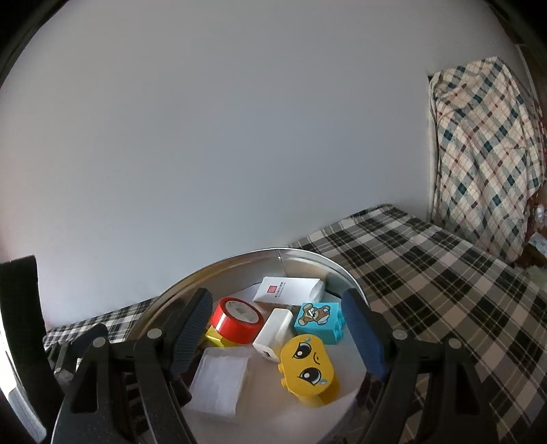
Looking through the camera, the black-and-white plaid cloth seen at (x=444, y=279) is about 19cm away.
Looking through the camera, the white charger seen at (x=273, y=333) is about 18cm away.
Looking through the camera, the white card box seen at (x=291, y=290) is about 24cm away.
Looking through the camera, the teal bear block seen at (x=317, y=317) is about 18cm away.
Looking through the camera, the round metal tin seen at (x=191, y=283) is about 28cm away.
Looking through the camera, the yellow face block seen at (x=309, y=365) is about 14cm away.
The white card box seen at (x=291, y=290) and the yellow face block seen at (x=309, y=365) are 11cm apart.
